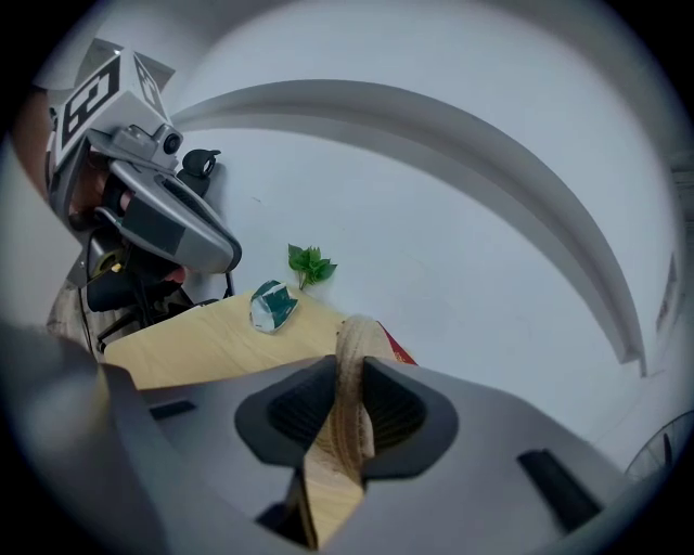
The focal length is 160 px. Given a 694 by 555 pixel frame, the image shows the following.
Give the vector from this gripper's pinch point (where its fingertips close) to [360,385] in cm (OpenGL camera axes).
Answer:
(1.4, -2.6, 0.0)

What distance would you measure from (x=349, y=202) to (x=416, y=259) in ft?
1.027

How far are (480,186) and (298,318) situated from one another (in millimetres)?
754

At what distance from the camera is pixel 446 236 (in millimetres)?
495

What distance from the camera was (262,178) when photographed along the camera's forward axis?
64.2 centimetres

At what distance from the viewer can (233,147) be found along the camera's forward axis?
0.667 metres

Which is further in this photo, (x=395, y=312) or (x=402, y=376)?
(x=395, y=312)

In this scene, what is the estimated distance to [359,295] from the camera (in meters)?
0.610

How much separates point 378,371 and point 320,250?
570 mm

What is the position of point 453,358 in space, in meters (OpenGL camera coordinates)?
(0.411, -0.324, -0.549)

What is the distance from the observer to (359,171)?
0.533 m

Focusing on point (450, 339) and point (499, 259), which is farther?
point (450, 339)

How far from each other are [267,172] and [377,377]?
862 millimetres

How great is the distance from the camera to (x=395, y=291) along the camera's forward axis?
1.877 ft

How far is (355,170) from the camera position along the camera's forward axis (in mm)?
536

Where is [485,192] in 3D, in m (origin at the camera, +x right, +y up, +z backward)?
(0.460, 0.289, -0.429)

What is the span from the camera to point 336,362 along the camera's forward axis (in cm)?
11.1

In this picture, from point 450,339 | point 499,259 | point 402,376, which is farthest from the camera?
point 450,339

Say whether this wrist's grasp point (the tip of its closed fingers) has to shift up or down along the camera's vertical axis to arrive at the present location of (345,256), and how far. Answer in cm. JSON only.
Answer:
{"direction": "up", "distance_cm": 12.9}

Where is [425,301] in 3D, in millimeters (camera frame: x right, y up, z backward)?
(267, -89, -549)

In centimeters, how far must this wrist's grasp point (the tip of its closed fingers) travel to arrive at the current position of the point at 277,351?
31.8

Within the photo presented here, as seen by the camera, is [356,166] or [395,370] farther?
[356,166]

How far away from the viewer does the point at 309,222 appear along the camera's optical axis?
615 millimetres

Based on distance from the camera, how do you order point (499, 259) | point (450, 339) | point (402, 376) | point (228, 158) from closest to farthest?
point (402, 376) → point (499, 259) → point (450, 339) → point (228, 158)

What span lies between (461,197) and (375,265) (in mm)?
379

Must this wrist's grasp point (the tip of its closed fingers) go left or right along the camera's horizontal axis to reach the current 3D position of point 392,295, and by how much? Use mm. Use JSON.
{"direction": "right", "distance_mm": 157}

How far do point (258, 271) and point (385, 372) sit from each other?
0.790m
